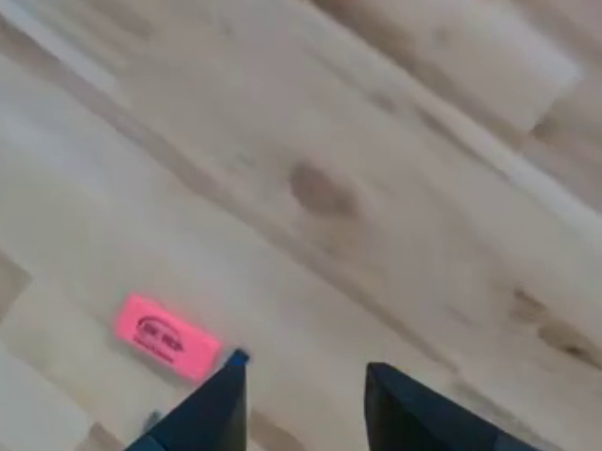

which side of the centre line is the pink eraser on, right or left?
left

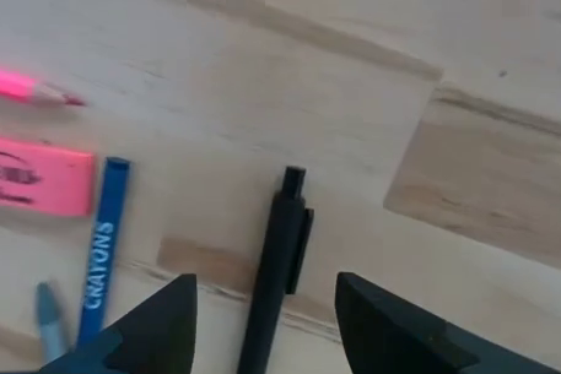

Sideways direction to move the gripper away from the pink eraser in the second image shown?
right

